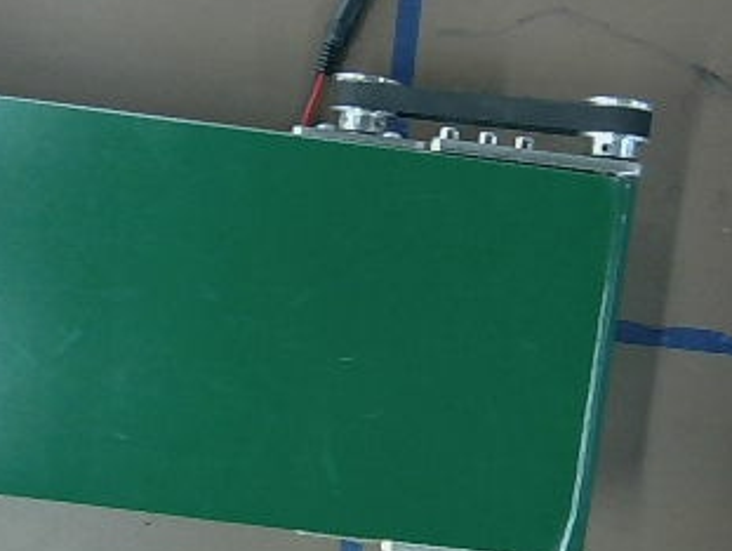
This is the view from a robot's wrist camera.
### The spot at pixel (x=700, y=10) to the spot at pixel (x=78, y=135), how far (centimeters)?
26.5

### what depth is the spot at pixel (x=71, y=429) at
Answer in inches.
16.0

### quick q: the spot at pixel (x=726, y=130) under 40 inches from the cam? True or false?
True.

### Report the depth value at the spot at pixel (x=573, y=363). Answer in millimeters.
410

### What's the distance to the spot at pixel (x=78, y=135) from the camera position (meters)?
0.405

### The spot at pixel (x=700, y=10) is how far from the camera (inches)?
18.7

